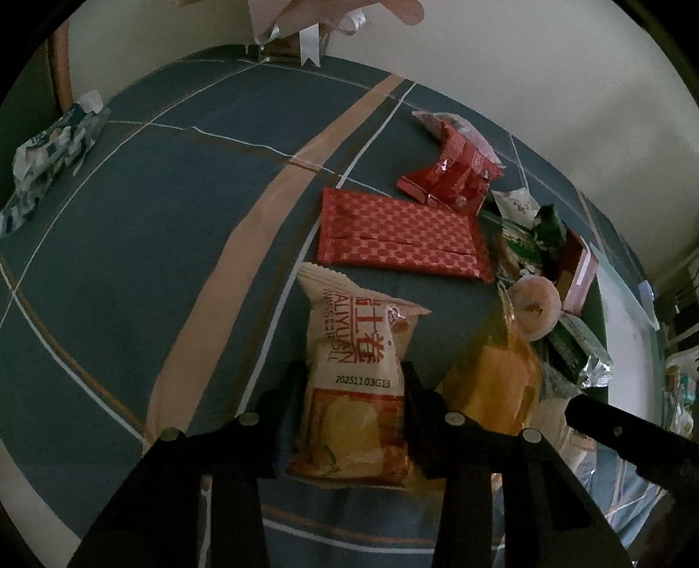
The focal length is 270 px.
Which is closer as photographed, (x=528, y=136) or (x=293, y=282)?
(x=293, y=282)

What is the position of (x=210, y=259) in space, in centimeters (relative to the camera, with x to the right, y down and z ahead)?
(-7.8, -2.3, 13.7)

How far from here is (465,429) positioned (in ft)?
0.228

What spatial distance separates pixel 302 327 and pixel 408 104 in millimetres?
342

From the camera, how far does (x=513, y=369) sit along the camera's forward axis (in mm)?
102

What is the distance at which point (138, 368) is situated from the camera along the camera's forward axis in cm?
10.2

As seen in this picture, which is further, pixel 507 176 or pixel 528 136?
pixel 528 136

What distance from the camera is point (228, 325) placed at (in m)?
0.125

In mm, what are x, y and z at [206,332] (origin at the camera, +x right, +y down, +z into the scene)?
(-71, 16, 120)

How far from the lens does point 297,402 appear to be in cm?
9.3

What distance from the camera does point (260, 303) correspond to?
13.4 centimetres

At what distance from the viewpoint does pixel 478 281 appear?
172 millimetres

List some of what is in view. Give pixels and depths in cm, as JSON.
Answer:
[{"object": "red patterned packet", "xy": [400, 236], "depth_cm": 16.3}, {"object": "yellow cake pack", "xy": [498, 388], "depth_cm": 9.9}, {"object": "Swiss roll pack", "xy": [356, 385], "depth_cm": 9.1}]

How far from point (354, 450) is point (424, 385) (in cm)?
6.8

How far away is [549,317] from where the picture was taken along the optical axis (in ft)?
0.461

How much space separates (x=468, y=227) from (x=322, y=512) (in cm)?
20.1

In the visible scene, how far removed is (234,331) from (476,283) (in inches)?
6.22
